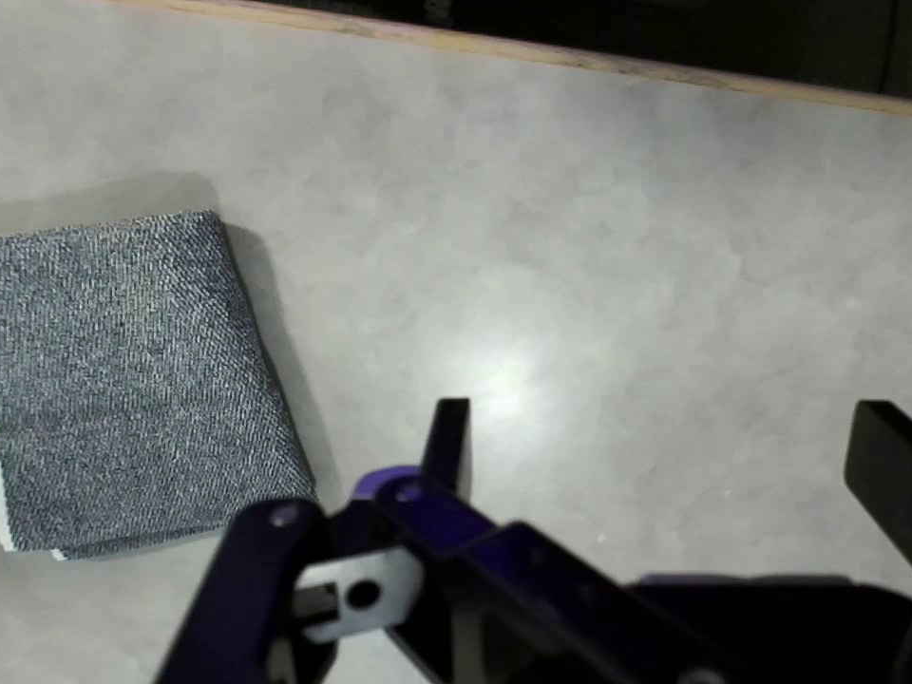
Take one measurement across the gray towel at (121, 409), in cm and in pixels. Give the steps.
Real size ≈ 24.4 cm
Endpoints: (59, 229), (167, 540)
Apparent size = √((167 - 59)² + (540 - 229)²) = 329 px
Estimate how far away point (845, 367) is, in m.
0.619
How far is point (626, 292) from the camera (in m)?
0.562
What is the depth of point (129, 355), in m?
0.482
